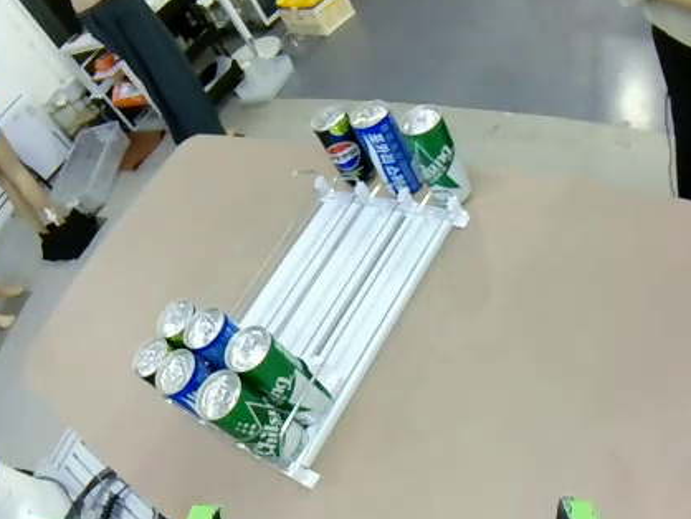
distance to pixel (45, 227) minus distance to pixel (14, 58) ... -0.59 metres
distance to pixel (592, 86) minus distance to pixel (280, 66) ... -0.98 metres
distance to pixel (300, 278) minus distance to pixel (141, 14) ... -1.49 metres
